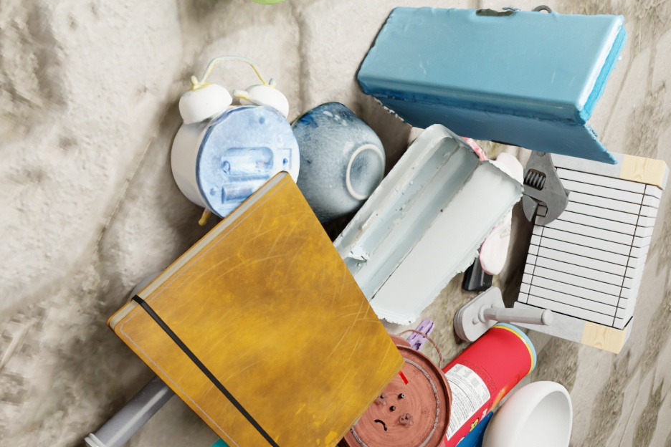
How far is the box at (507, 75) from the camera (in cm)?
58.7
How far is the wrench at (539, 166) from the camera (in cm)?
83.0
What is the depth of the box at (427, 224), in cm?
64.5
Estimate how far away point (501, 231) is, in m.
0.692
